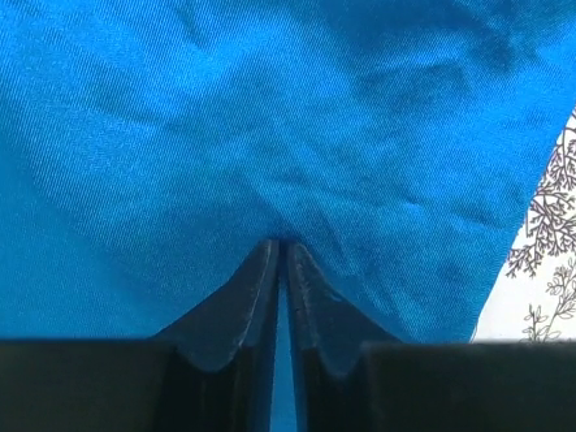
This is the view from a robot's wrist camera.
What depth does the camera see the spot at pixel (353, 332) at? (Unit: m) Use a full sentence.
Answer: The photo places the spot at pixel (353, 332) at a depth of 0.082 metres.
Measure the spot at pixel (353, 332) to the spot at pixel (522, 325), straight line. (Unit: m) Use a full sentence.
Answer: The real-world distance between the spot at pixel (353, 332) and the spot at pixel (522, 325) is approximately 0.119 metres.
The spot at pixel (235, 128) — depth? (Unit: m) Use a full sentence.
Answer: The spot at pixel (235, 128) lies at roughly 0.138 metres from the camera.
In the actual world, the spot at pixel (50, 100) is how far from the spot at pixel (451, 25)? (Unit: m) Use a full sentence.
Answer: The straight-line distance between the spot at pixel (50, 100) and the spot at pixel (451, 25) is 0.109 metres.
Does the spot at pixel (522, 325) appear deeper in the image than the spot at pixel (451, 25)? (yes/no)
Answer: yes
